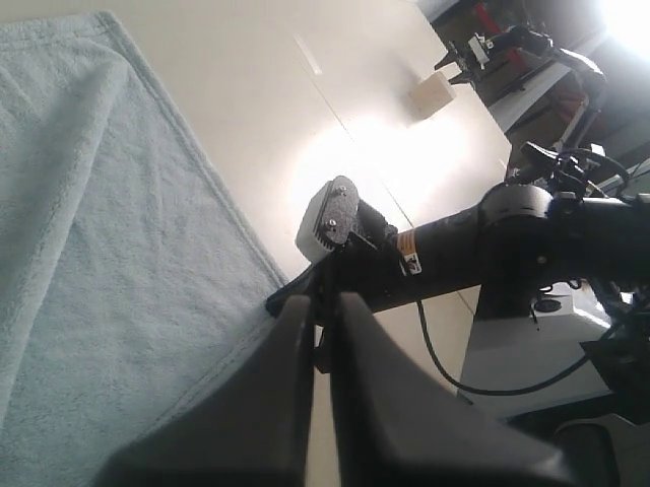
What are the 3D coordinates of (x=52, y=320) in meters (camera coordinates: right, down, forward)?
(-0.170, 0.062, 0.317)

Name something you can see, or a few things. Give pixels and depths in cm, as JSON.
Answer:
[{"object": "towel", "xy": [91, 254], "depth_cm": 35.9}, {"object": "small box", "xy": [430, 95], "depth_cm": 119.4}]

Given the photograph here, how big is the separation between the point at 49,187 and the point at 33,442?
16.7 cm

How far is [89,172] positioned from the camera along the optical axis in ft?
1.25

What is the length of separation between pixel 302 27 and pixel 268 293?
57.9 cm

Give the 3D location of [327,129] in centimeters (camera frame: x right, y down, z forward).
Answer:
(0.7, -13.9, 75.9)

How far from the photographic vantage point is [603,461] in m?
0.42

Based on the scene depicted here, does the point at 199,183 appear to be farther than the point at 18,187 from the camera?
Yes

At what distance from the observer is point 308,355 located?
0.09 metres

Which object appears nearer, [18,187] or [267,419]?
[267,419]

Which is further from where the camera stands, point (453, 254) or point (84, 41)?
point (84, 41)

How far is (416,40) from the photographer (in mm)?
1532

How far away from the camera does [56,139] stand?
38.1 centimetres

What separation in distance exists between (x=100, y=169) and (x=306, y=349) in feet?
1.18

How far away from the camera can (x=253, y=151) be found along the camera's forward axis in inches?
22.95

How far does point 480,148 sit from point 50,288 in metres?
1.31

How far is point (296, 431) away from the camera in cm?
6.3

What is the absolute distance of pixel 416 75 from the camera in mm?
1314
